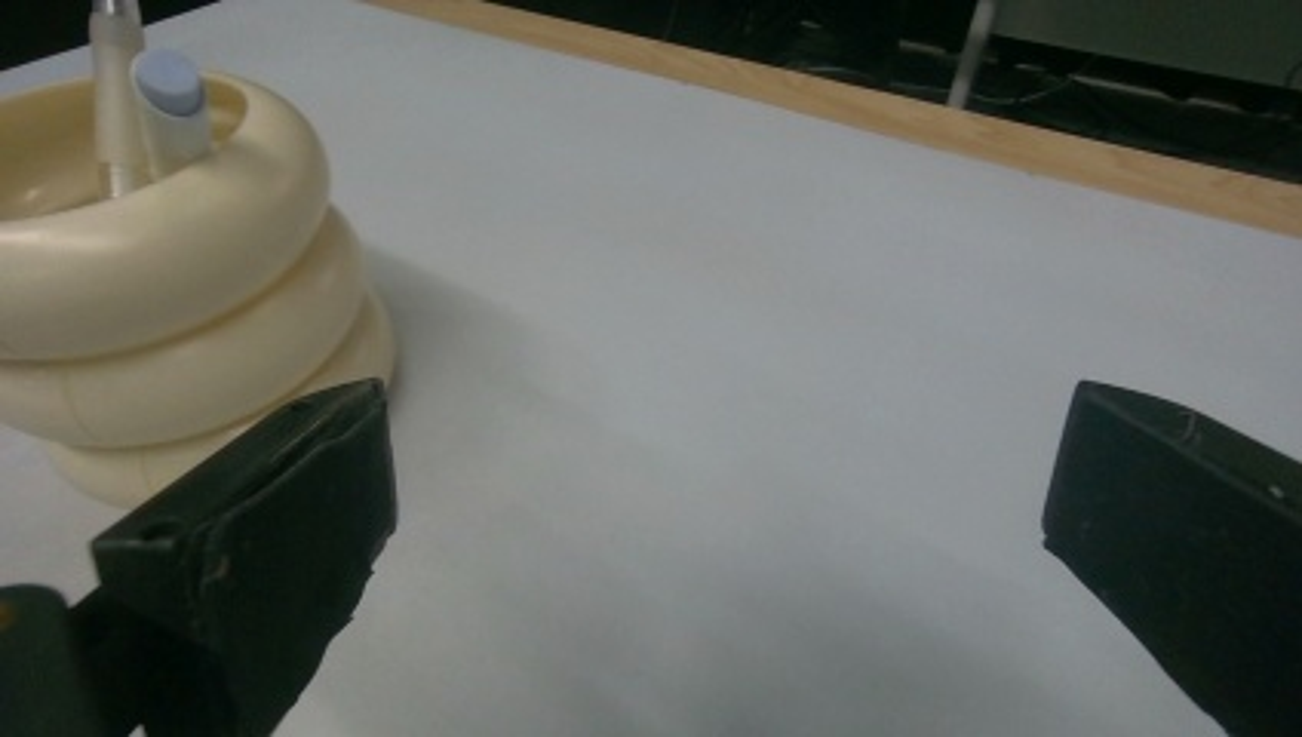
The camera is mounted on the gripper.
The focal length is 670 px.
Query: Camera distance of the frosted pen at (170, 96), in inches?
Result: 5.3 inches, roughly.
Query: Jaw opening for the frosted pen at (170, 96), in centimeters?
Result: About 1.3 centimeters.
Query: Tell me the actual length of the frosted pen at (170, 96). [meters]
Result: It comes to about 0.025 meters.
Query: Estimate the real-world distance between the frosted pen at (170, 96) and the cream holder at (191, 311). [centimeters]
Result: Best guess: 4.7 centimeters.
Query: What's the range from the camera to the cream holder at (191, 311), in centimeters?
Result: Roughly 15.4 centimeters.
